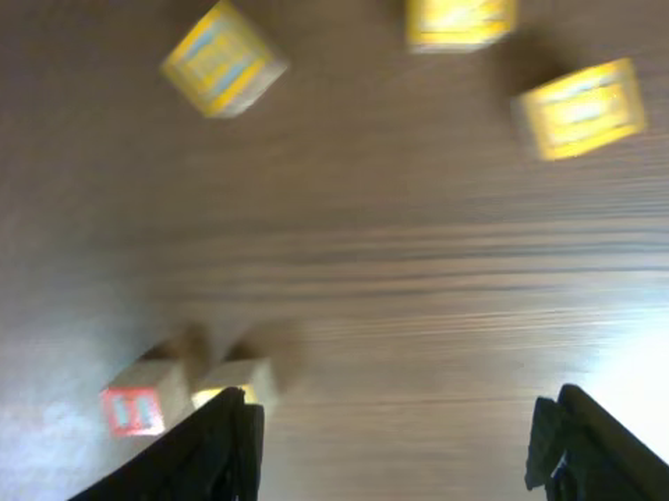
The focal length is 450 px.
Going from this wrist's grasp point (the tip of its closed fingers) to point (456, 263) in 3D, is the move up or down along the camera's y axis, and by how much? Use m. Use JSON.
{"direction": "up", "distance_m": 0.028}

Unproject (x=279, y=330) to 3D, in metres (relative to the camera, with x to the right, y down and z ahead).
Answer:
(-0.031, 0.046, 0.264)

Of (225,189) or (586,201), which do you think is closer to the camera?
(586,201)

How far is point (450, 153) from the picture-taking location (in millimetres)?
223

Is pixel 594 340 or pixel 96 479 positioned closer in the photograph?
pixel 594 340

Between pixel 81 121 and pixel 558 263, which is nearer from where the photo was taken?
pixel 558 263

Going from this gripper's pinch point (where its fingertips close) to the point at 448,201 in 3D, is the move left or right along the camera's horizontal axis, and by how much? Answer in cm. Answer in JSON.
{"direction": "right", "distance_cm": 5.1}

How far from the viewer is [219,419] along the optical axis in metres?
0.081

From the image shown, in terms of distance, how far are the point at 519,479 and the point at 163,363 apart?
0.228m

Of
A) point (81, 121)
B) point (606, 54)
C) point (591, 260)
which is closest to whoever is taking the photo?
point (606, 54)

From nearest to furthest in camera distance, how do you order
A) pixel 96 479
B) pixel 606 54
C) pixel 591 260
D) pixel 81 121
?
pixel 606 54 < pixel 591 260 < pixel 81 121 < pixel 96 479

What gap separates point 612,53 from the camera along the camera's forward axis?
0.199 metres

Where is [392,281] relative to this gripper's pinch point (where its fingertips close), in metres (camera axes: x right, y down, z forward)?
(0.024, -0.017, 0.151)

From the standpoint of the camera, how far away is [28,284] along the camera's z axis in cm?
28.2

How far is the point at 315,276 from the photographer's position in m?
0.251

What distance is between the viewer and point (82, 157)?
255 mm

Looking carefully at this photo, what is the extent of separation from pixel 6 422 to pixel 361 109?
0.307 m

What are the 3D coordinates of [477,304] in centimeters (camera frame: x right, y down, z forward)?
(7.8, 2.9, 24.1)

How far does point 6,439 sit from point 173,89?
0.261 meters

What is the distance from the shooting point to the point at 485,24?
17.8 centimetres

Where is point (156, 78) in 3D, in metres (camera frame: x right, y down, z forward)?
(-0.090, -0.087, 0.237)

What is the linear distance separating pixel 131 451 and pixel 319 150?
23.3cm

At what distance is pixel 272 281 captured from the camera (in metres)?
0.257

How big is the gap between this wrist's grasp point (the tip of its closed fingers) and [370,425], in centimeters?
19.3

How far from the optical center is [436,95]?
217 millimetres

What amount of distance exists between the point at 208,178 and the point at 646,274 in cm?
23.6

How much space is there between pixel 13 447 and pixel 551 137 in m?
0.380
